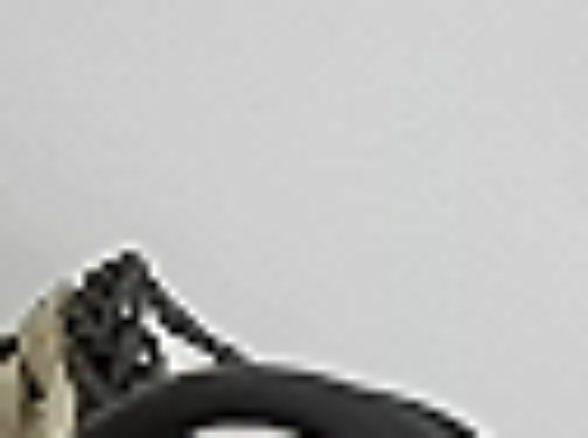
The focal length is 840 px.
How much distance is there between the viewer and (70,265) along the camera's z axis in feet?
1.660

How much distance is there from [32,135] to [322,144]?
18.2cm

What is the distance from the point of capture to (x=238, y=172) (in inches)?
20.79

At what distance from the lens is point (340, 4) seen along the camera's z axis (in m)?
0.508

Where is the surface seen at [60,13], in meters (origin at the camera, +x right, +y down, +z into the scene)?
(-0.120, -0.105, 0.439)

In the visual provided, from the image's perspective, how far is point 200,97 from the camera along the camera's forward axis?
0.495 metres

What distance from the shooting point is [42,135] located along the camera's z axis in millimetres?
463

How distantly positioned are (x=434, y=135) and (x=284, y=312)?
163 millimetres

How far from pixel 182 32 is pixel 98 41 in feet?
0.154

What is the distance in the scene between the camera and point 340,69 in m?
0.528

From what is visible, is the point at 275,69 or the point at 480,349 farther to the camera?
the point at 480,349

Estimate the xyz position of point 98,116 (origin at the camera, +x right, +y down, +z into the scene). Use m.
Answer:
(-0.109, -0.057, 0.473)

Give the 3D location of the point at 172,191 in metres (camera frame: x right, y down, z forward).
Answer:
(-0.074, -0.017, 0.514)

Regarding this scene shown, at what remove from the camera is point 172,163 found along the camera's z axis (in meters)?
0.506

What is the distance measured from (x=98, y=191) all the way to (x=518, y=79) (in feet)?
0.994

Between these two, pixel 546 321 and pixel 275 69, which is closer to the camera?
pixel 275 69

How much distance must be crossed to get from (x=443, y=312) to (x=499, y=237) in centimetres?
7.4

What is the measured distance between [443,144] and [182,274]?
205 millimetres

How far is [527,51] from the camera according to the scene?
591 mm

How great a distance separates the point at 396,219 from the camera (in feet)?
1.988

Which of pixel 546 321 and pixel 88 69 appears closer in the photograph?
pixel 88 69
